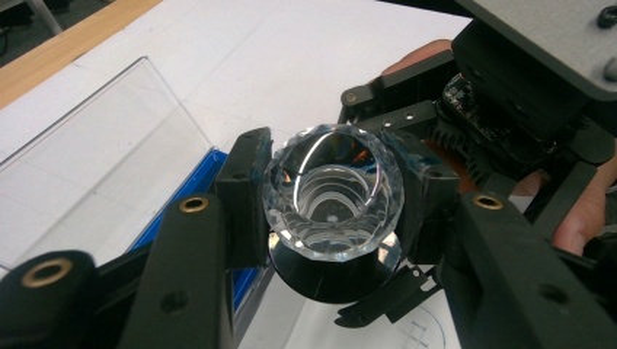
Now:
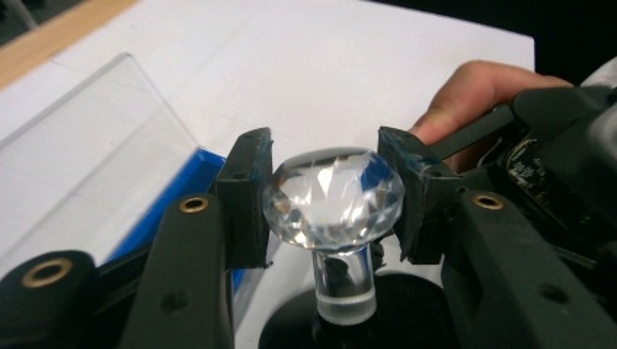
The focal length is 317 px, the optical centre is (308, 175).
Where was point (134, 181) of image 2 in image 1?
[150, 180]
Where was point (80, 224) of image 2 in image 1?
[99, 221]
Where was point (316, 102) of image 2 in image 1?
[329, 103]
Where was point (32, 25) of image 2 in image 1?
[57, 29]
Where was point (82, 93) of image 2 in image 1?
[101, 95]
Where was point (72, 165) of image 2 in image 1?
[91, 164]
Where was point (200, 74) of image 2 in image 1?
[214, 76]
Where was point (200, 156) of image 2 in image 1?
[213, 156]
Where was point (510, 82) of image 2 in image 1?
moved
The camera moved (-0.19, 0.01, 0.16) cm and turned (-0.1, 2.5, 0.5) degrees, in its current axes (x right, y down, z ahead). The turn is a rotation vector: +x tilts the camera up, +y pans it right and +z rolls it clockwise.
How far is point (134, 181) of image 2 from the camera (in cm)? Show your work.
Same point in image 1: (150, 180)
Lens distortion: small
Corrected for the turn = (150, 180) rotated by (0.1, -2.5, -0.5) degrees = (132, 181)
Disparity in x = 132 - 134 = -2 px, too small to triangulate
Depth: about 25.1 cm
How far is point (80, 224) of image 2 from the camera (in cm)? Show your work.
Same point in image 1: (99, 221)
Lens distortion: small
Corrected for the turn = (99, 221) rotated by (0.1, -2.5, -0.5) degrees = (79, 224)
Disparity in x = 79 - 80 = -1 px, too small to triangulate
Depth: about 22.6 cm
